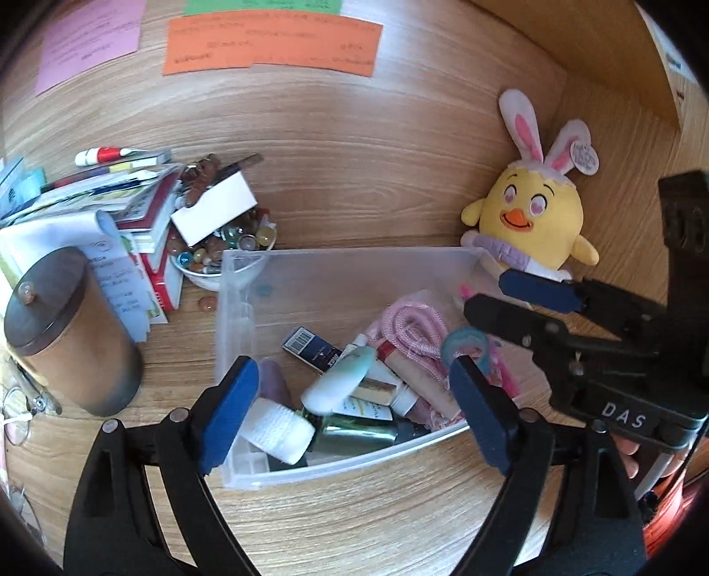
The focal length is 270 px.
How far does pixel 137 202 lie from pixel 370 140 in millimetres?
241

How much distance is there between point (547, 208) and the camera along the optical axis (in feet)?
0.852

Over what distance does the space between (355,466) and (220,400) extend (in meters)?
0.071

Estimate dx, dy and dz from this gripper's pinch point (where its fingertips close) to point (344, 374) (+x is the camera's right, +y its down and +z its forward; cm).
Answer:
(-0.5, 1.4, 1.8)

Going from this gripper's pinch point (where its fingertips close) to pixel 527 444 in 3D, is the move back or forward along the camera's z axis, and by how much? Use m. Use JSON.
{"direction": "back", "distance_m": 0.075}

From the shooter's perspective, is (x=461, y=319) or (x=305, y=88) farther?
(x=461, y=319)

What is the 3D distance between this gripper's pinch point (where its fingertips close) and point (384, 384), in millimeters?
61

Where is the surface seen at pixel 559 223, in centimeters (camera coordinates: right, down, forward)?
(24.9, -7.8, 25.7)

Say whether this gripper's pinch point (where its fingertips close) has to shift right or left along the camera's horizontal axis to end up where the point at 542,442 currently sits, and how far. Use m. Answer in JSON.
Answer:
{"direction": "right", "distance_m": 0.053}

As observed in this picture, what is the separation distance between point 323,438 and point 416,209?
318 millimetres

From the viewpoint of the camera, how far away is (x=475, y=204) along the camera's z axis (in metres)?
0.374

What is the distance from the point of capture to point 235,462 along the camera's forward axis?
0.318 feet

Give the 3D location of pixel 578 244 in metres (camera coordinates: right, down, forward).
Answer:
(0.283, -0.054, 0.256)

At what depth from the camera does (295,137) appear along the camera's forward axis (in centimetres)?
24.6

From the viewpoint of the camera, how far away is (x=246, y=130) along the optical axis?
0.223 metres

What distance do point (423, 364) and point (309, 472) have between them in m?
0.129

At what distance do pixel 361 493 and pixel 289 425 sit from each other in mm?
91

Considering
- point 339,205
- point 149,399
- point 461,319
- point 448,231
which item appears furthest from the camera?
point 448,231

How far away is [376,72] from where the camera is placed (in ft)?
0.706

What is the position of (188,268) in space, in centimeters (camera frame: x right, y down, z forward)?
(-14.6, -1.7, 20.7)

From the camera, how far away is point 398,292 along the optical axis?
0.911 ft

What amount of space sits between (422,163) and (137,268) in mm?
332

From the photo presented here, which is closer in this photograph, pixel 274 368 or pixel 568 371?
pixel 568 371

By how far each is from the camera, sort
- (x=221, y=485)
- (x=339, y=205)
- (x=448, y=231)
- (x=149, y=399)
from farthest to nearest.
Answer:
(x=448, y=231), (x=339, y=205), (x=149, y=399), (x=221, y=485)

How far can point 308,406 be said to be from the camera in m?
0.137

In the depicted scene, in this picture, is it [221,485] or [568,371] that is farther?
[221,485]

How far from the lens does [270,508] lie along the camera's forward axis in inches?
5.25
